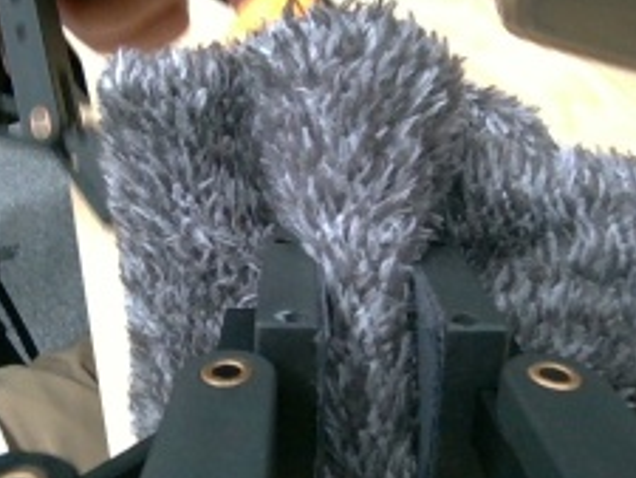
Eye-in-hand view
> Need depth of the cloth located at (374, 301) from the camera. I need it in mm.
82 mm
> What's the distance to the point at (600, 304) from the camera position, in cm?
9.1 cm
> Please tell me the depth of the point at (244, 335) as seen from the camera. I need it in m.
0.085 m
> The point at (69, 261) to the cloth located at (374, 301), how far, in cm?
133.3 cm
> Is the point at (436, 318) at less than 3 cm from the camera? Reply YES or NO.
NO
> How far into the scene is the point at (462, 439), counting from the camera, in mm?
77 mm
